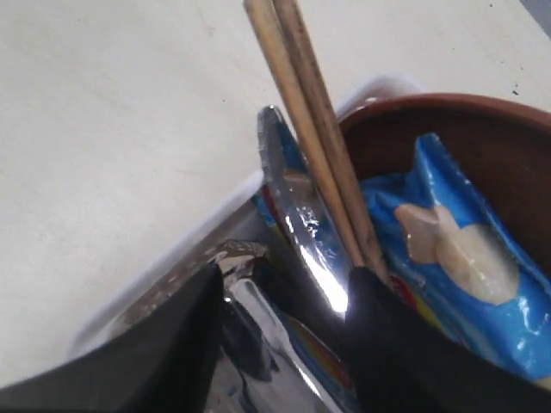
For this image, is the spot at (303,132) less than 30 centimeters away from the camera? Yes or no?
yes

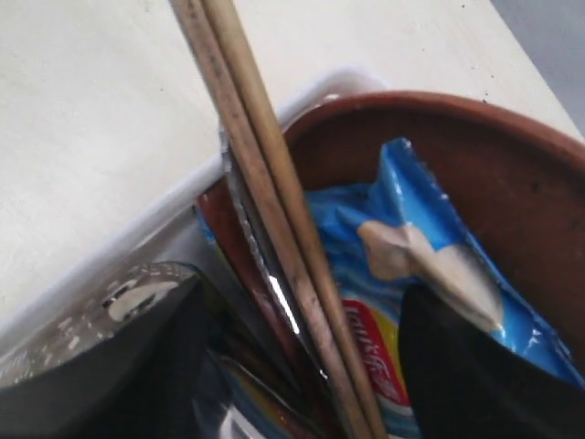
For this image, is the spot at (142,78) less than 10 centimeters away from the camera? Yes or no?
no

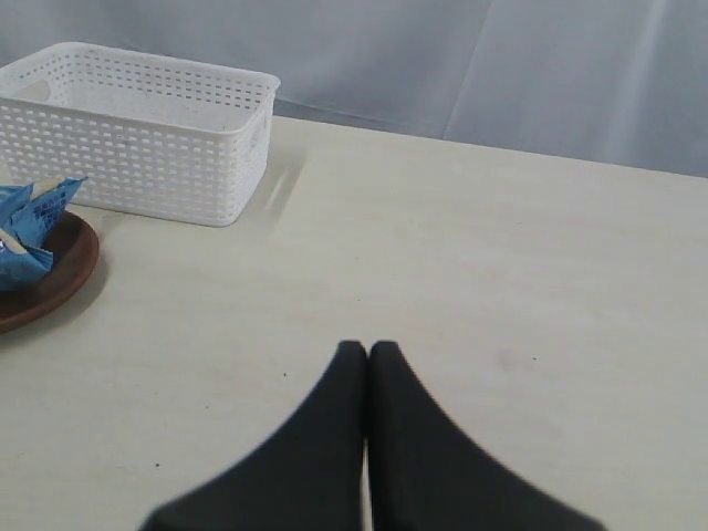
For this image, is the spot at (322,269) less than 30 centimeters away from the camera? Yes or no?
no

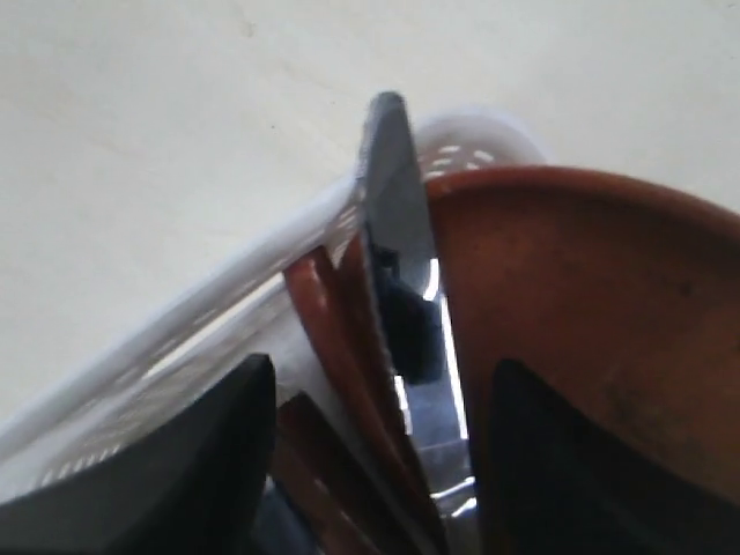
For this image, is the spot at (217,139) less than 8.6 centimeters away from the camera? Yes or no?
no

